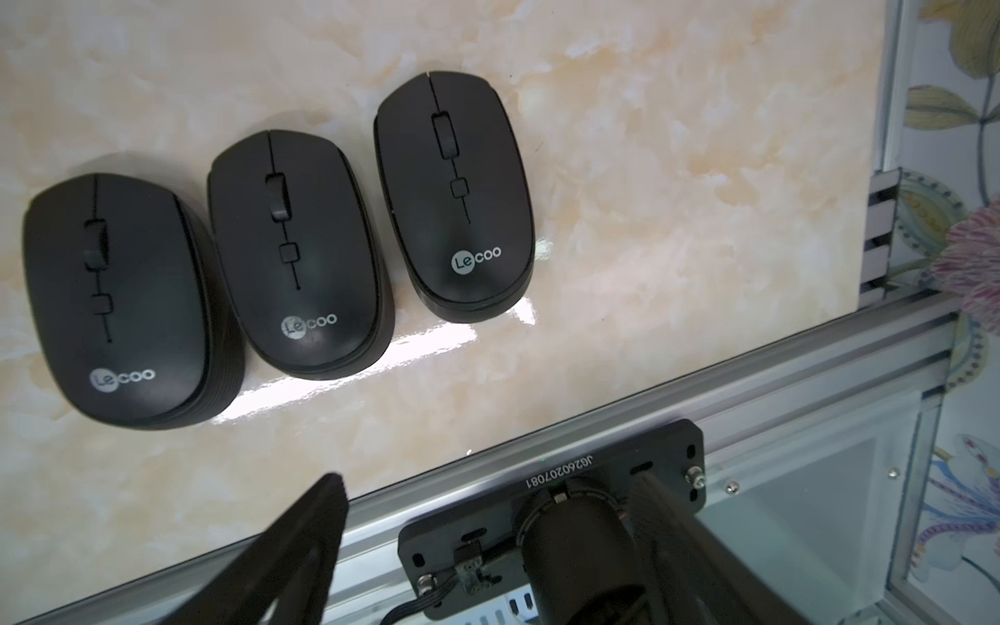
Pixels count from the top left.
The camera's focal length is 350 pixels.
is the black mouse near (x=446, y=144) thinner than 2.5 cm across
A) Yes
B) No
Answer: B)
